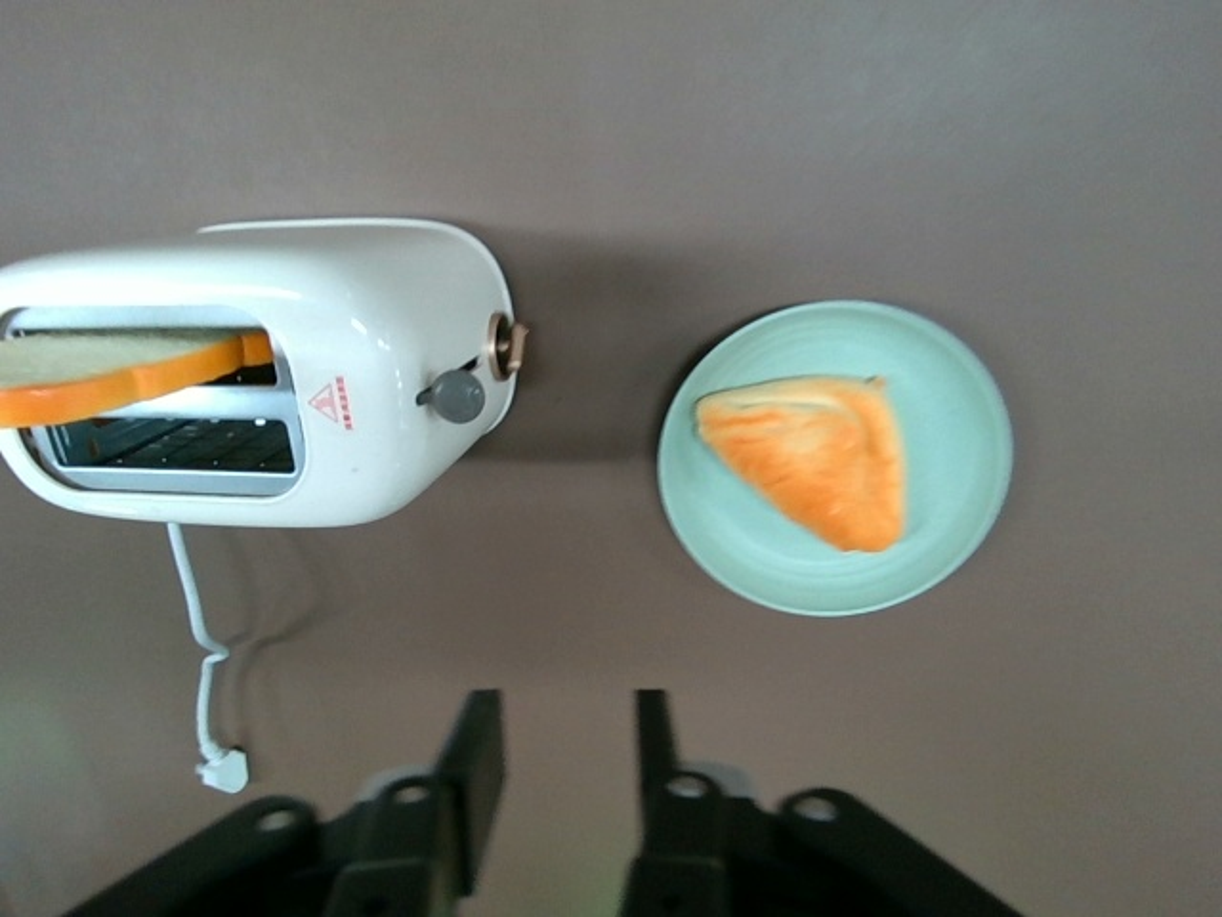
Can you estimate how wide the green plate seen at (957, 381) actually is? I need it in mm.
209
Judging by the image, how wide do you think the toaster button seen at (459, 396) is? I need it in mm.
24
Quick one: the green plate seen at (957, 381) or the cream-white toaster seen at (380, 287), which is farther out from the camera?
green plate
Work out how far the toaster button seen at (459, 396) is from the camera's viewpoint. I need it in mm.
324
